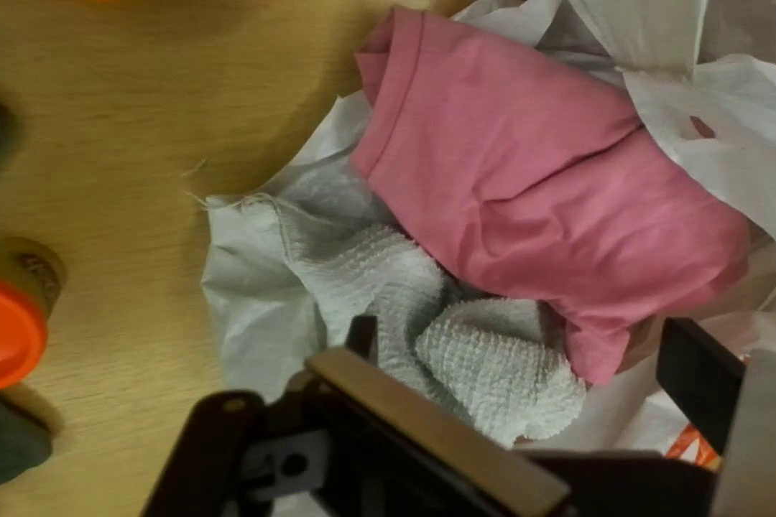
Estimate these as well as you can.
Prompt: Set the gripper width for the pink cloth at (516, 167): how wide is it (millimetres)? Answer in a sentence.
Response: Edge to edge, the pink cloth at (516, 167) spans 111 mm.

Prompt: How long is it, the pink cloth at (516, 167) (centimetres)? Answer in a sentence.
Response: The estimated length of the pink cloth at (516, 167) is 19.6 cm.

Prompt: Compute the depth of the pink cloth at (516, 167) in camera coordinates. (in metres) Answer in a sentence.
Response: In camera coordinates, the pink cloth at (516, 167) has a depth of 0.244 m.

